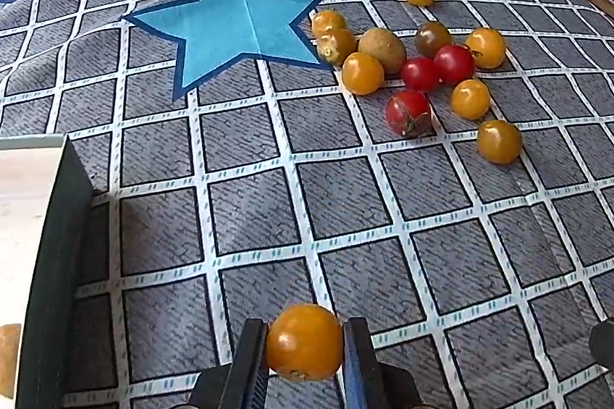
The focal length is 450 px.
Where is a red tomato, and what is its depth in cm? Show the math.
Location: (408, 112)
Opposite edges: (405, 91), (411, 136)
Size in the image = √((411 − 405)² + (136 − 91)²) = 45 px
Actual size ≈ 2.1 cm
Distance = focal length × actual size ÷ size in the image = 450 × 2.1 ÷ 45 = 21.0 cm
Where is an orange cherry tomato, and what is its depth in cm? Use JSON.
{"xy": [303, 347], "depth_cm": 11.1}
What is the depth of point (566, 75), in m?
0.25
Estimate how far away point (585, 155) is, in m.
0.21
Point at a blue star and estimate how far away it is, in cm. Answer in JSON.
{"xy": [226, 24], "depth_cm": 25.5}
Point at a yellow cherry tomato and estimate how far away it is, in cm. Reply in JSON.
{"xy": [472, 99], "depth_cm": 20.9}
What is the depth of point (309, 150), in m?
0.20
